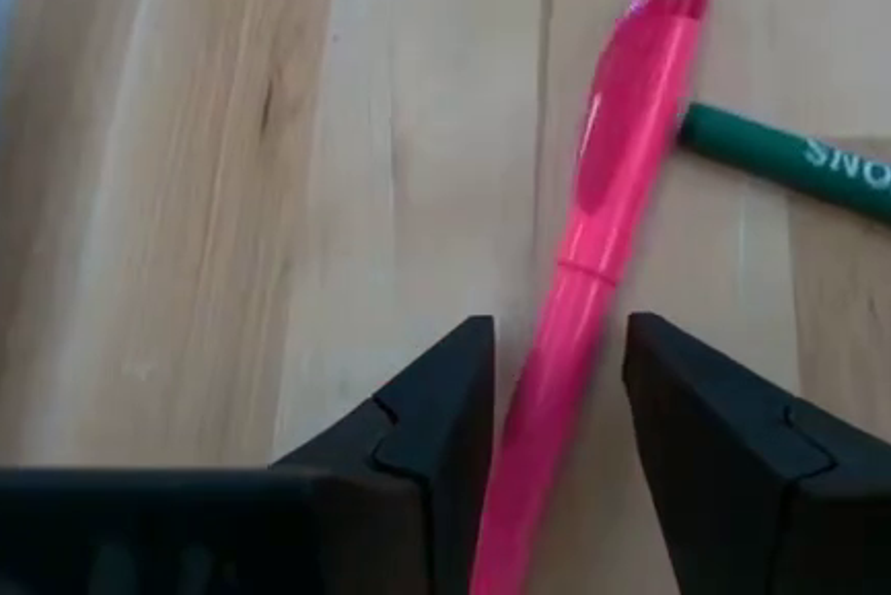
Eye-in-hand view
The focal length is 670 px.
To make the pink highlighter at (638, 87)'s bounding box enclose the green pen at (854, 182) as well, do you extend it on the left or right side?
Right.
Reading the picture upward from its lower edge, which comes last, the green pen at (854, 182) or the pink highlighter at (638, 87)?
The pink highlighter.
Imagine arms parked at each side of the frame. Which arm, left or right, would need to stretch less to reach the pink highlighter at (638, 87)?
Right.
Turn the image upside down: which of the pink highlighter at (638, 87) or the green pen at (854, 182) would now appear higher?
The green pen.
